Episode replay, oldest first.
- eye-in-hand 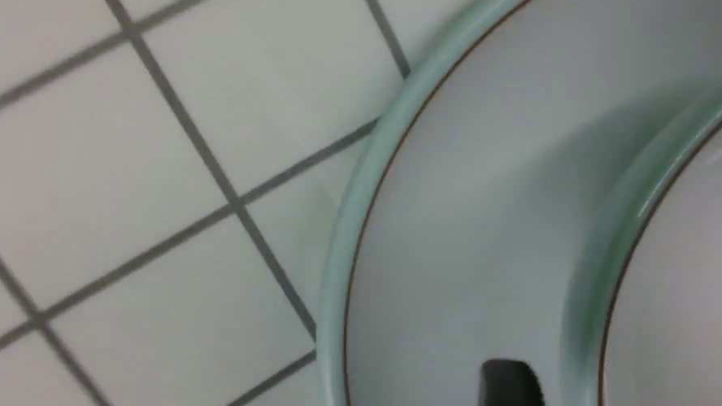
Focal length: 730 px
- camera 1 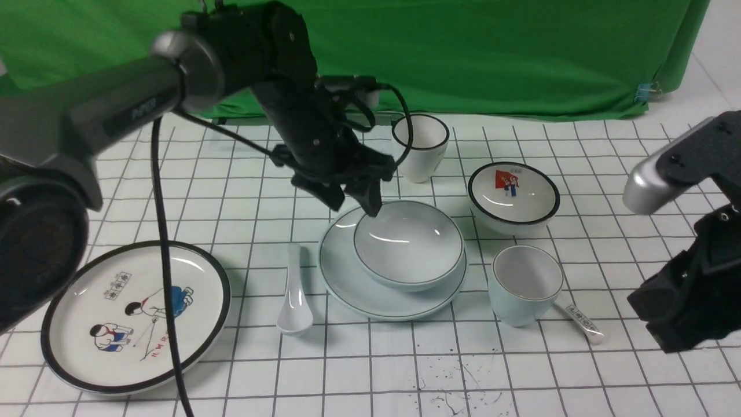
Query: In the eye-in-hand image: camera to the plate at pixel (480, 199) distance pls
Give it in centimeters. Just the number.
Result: 17.4
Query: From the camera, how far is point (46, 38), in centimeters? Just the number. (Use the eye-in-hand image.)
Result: 14.8
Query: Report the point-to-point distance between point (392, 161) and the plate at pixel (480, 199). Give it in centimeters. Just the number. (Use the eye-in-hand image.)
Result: 2.5
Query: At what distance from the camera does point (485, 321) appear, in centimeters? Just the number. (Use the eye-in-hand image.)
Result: 17.9
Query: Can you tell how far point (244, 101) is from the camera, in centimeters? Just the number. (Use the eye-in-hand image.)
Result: 16.1
